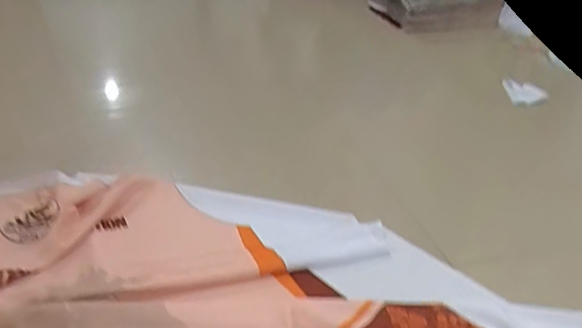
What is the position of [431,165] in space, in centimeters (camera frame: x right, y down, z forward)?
(57.3, 0.5, 215.8)

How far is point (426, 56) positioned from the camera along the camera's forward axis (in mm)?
1915

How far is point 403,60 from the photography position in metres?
1.99

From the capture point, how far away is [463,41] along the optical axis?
1.72 m

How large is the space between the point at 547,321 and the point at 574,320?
30mm

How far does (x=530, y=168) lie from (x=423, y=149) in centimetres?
47.0

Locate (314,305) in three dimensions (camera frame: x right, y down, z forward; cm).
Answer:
(2.4, 14.4, 53.6)

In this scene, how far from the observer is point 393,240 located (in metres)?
0.65

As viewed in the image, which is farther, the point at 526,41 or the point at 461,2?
the point at 526,41

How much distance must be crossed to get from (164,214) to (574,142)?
4.762 ft

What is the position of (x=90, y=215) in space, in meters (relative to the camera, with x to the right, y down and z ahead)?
(-0.234, 0.060, 0.616)

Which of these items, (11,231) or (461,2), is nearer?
(11,231)

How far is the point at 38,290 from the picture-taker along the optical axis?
524mm

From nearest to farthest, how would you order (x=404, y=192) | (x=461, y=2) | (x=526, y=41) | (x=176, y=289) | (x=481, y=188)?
(x=176, y=289) < (x=461, y=2) < (x=526, y=41) < (x=481, y=188) < (x=404, y=192)

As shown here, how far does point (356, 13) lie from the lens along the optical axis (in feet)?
6.15

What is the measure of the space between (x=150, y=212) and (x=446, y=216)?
1688mm

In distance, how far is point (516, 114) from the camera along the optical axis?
1794 millimetres

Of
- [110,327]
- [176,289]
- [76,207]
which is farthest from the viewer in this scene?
[76,207]

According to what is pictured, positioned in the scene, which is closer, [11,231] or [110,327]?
[110,327]

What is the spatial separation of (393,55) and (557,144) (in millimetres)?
656

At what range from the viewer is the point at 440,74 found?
197.9 cm

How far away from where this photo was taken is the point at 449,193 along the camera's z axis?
6.881 feet

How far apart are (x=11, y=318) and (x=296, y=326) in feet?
0.86
